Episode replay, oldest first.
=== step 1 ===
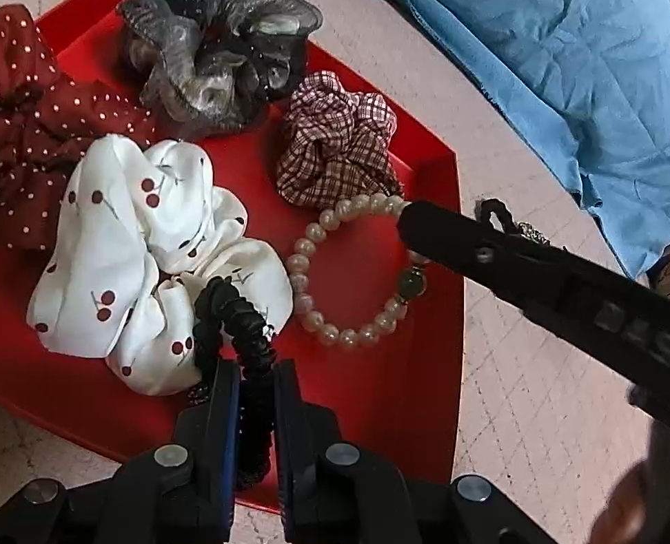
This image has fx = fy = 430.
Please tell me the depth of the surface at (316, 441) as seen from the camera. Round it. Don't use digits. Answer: nine centimetres
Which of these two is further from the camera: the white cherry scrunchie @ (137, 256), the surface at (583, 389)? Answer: the surface at (583, 389)
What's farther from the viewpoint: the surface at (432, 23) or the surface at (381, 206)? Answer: the surface at (432, 23)
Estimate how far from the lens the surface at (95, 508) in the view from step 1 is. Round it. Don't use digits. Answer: six centimetres
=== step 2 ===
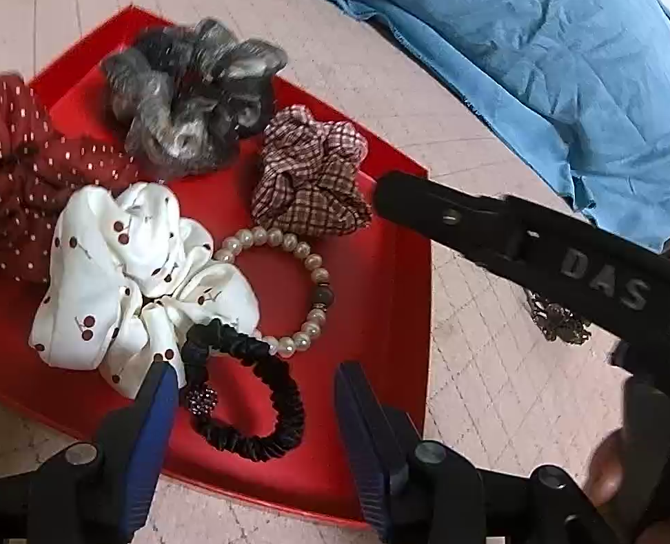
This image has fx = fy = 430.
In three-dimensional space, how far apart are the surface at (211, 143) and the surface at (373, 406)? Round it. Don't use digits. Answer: fifteen centimetres
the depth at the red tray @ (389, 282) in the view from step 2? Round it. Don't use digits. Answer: twenty-six centimetres
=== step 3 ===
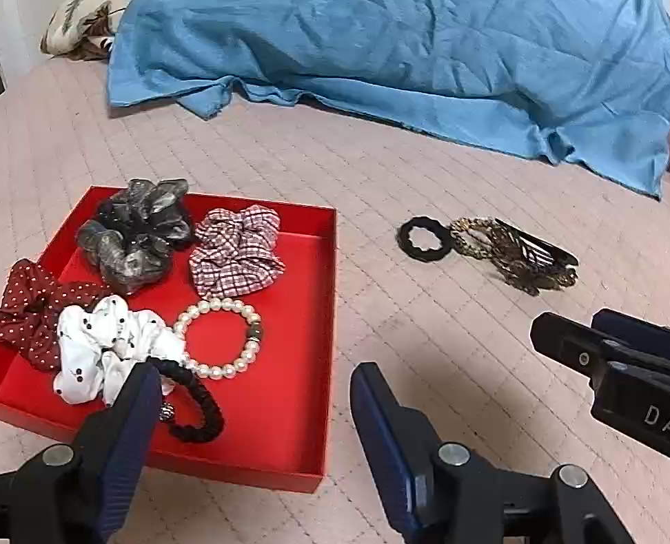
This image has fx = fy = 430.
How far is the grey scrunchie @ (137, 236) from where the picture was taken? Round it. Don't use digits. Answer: thirty-one centimetres
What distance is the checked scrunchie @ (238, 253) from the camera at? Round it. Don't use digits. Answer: thirty-two centimetres
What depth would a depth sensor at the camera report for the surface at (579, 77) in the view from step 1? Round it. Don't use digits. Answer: forty-seven centimetres
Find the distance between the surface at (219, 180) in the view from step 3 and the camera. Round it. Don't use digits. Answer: forty-three centimetres
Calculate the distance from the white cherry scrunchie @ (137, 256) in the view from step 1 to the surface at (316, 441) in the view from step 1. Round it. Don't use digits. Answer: six centimetres
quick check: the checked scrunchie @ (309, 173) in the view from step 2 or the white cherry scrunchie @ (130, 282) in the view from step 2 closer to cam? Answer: the white cherry scrunchie
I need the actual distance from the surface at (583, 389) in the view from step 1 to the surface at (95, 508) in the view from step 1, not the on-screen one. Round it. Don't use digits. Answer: forty-three centimetres
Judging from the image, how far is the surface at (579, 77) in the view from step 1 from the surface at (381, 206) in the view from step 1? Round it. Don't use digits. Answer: fifty centimetres
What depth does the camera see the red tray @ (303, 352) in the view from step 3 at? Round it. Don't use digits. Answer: thirty centimetres
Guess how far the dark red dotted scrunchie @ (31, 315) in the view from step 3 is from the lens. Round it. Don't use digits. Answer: twenty-three centimetres
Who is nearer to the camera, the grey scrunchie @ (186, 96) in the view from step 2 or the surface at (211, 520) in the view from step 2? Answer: the surface at (211, 520) in the view from step 2
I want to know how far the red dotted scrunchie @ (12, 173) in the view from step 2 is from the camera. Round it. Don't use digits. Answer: twelve centimetres
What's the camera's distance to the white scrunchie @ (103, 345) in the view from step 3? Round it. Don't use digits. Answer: twenty-three centimetres
